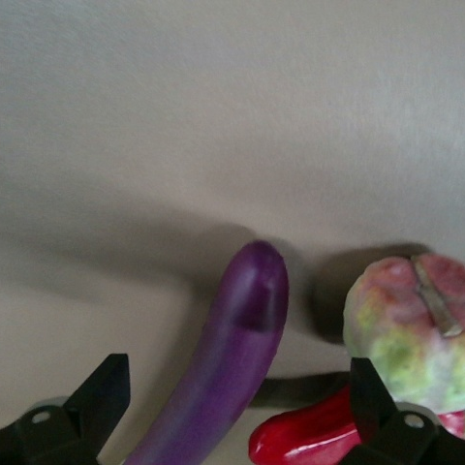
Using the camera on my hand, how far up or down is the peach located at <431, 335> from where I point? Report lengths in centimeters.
The end-effector-frame vertical offset from the gripper line to the peach located at <431, 335> comes out to 2.2cm up.
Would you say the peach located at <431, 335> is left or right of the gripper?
To reach the peach located at <431, 335>, the hand has to go right.
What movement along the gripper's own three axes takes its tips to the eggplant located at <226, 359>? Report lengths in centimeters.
To bring the fingertips to the eggplant located at <226, 359>, the gripper must move 0.7cm left, 0.4cm up and 1.1cm forward.
